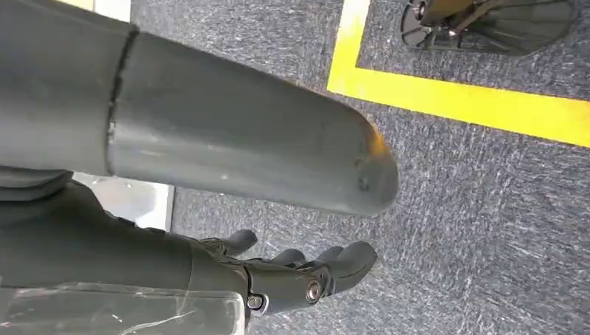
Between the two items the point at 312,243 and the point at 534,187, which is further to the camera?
the point at 312,243

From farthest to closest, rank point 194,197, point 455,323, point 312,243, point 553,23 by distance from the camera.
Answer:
point 194,197 → point 312,243 → point 455,323 → point 553,23

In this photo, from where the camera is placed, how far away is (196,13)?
3.144ft

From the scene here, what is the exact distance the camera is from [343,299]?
723 millimetres

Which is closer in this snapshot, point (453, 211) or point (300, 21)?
point (453, 211)

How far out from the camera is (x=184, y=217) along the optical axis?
42.92 inches

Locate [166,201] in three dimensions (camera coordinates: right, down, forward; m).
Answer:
(-0.454, 0.119, 1.116)

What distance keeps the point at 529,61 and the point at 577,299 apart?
1.173 ft

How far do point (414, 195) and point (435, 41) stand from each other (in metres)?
0.270

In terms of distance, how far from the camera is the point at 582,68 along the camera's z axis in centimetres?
43.7

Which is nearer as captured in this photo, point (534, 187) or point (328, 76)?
point (534, 187)

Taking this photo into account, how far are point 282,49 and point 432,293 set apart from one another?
2.020 feet

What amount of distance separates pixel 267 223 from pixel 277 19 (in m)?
0.514

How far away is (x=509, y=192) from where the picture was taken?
0.503 m

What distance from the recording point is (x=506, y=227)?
1.678 feet

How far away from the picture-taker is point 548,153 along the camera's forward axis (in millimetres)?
468

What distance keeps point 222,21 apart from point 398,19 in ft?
1.679

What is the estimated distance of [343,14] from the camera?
25.76 inches

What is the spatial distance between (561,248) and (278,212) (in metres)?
0.564

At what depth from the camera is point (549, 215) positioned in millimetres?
476

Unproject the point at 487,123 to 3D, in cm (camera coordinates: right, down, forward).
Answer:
(30.8, -7.0, 51.3)

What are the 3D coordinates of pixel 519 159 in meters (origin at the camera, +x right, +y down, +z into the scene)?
(0.345, -0.013, 0.491)

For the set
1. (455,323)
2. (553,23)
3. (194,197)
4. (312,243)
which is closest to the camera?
(553,23)
